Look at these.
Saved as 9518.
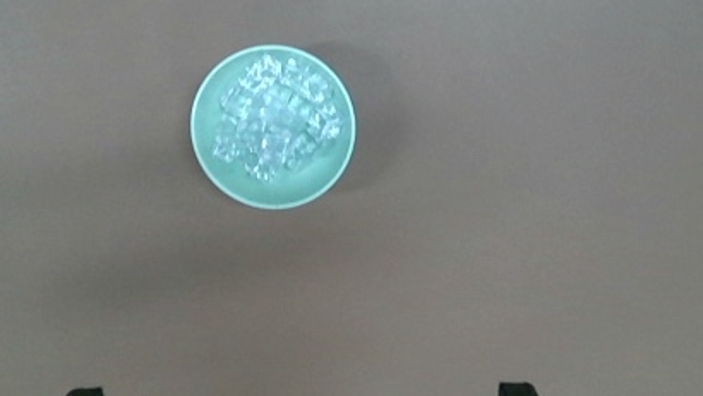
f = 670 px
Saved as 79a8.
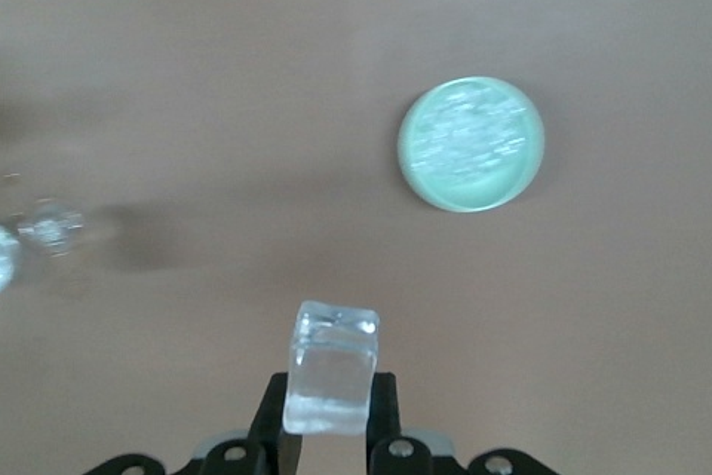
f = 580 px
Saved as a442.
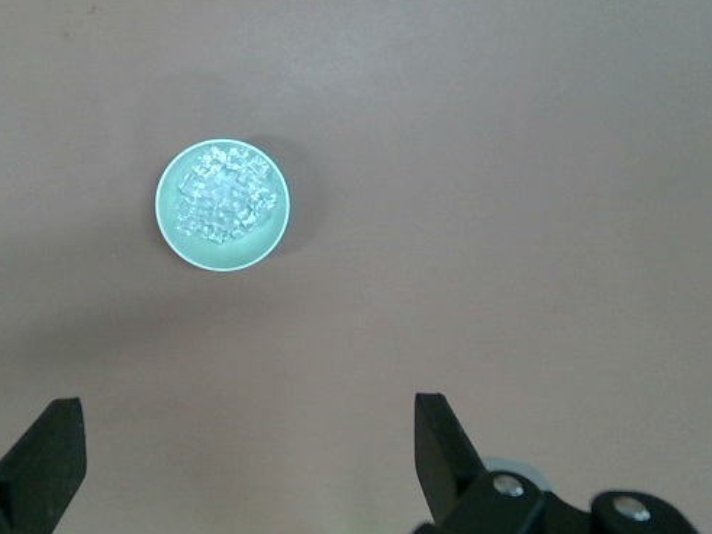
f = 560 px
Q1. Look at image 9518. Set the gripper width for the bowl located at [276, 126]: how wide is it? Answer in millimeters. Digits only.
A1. 135

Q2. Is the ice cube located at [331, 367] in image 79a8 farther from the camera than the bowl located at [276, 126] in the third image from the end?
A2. No

